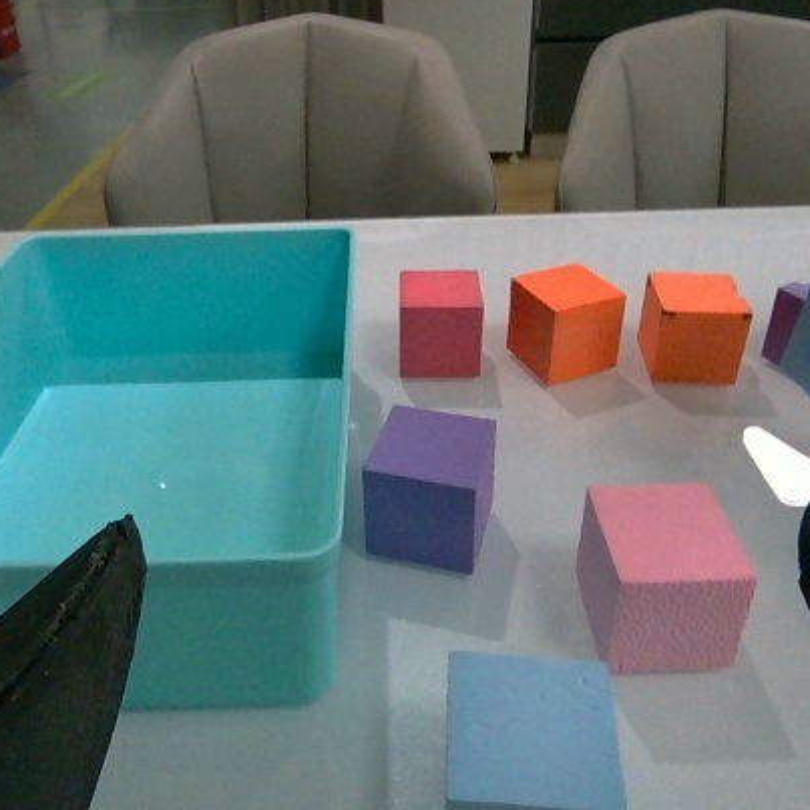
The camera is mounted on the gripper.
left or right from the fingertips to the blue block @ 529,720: right
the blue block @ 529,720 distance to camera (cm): 28
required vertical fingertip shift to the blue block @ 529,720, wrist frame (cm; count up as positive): -19
